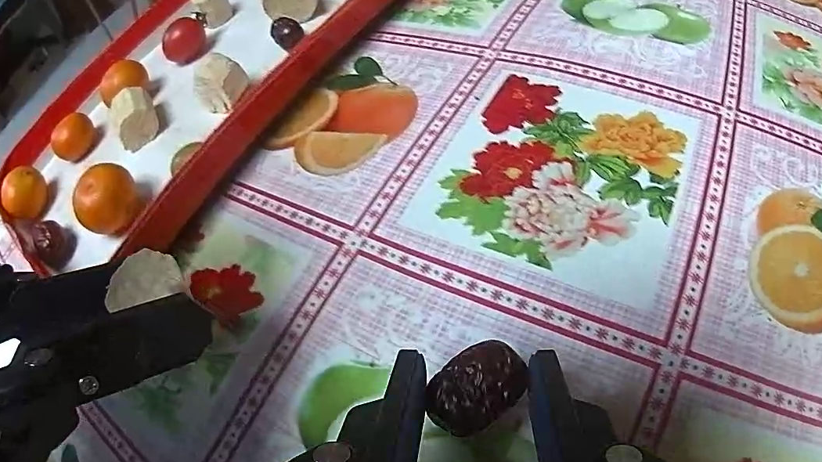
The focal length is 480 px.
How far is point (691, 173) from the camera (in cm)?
17.8
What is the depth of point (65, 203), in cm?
21.8
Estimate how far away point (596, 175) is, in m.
0.183
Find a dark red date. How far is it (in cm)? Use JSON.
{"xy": [477, 396], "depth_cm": 11.5}
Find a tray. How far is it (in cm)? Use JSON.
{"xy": [287, 71], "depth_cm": 20.9}
